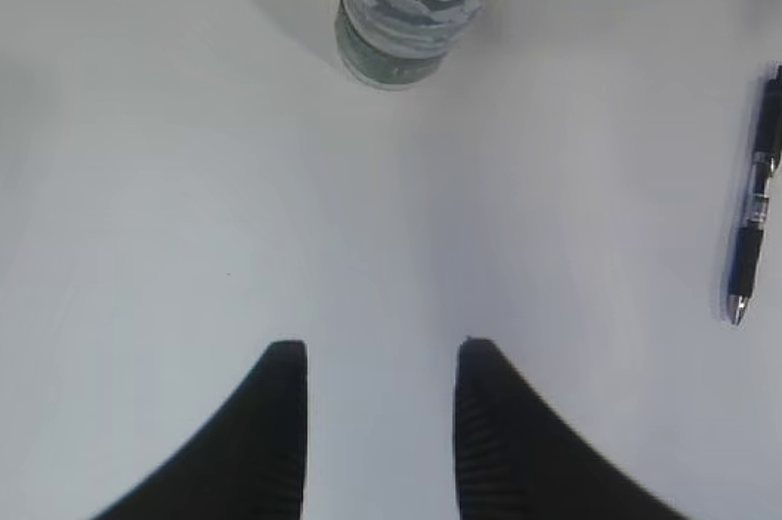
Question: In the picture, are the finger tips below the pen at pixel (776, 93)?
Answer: Yes.

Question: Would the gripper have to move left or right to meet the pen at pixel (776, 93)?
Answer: My answer: right.

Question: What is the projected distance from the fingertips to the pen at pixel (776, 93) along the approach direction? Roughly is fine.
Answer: The pen at pixel (776, 93) is 0.31 metres ahead.

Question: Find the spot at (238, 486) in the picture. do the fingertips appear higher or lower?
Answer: In the picture, the fingertips appear higher than the spot at (238, 486).

